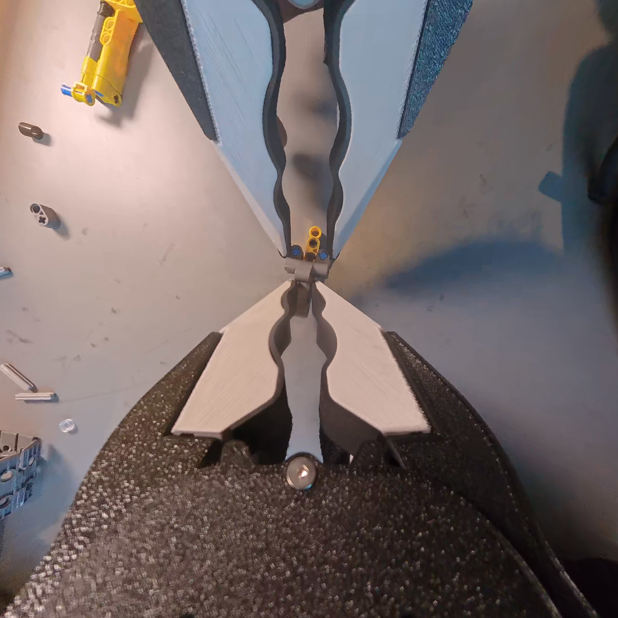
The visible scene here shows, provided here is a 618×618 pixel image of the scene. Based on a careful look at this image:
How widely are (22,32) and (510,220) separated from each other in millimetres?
327

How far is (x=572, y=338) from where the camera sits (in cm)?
16.4

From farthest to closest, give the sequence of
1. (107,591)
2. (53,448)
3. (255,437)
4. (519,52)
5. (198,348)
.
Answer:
1. (53,448)
2. (519,52)
3. (198,348)
4. (255,437)
5. (107,591)

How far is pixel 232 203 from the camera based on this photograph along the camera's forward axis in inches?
6.53

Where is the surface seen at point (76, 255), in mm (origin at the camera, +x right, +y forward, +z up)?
(-152, 169, 35)

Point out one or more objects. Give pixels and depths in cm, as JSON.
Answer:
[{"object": "desk", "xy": [468, 334], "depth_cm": 16.6}, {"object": "small grey connector", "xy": [306, 267], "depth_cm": 13.9}]

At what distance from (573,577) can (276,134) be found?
0.310 m

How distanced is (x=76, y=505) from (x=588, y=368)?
0.826 ft

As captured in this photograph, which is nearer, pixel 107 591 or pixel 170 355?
pixel 107 591

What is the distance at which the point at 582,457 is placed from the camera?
16.8 centimetres

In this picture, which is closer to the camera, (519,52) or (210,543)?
(210,543)

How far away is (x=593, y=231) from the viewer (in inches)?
6.32

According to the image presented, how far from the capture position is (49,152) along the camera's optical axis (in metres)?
0.166

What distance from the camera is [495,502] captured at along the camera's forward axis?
0.052 meters

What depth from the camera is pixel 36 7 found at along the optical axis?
0.161 metres

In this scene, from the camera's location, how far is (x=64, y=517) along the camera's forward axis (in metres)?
0.179

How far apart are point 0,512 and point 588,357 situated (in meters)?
0.369

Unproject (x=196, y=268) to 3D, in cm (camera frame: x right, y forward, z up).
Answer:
(-7.3, 16.9, 2.6)
